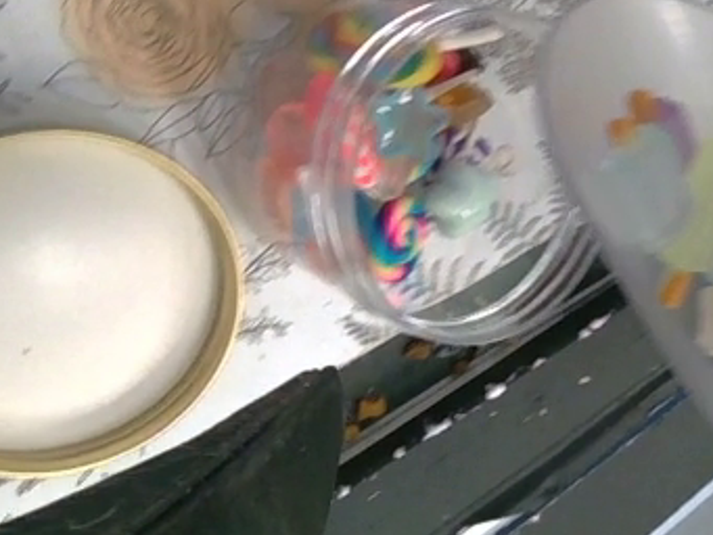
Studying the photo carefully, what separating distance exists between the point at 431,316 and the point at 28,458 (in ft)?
0.398

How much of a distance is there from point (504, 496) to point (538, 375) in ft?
0.160

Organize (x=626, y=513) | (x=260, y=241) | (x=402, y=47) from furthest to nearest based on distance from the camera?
(x=626, y=513) > (x=260, y=241) > (x=402, y=47)

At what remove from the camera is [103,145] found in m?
0.231

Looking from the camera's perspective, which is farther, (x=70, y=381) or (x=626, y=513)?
(x=626, y=513)

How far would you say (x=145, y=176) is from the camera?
0.238 metres

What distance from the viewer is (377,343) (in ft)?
0.954

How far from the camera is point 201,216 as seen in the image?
24.8 cm

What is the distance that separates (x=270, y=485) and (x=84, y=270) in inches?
5.48

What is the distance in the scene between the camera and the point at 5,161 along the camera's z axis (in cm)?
22.3

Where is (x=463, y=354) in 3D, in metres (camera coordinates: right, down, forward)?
(0.039, 0.031, 0.325)

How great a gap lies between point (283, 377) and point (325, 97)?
96 millimetres

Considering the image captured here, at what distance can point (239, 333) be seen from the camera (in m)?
0.266

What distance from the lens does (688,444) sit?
0.382 meters

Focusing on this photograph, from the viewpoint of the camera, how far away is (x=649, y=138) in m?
0.146

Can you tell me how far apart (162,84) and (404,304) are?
99mm

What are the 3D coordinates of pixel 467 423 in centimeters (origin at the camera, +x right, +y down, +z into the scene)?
(4.0, 5.5, 31.8)

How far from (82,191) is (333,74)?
0.066 meters

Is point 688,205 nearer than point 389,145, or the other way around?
point 688,205

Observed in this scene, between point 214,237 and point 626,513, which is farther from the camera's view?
point 626,513

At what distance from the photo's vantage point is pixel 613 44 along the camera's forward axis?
0.463 feet

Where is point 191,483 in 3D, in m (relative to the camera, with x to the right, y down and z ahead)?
(-0.017, 0.023, 0.099)

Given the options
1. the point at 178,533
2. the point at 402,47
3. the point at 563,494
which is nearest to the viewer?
the point at 178,533
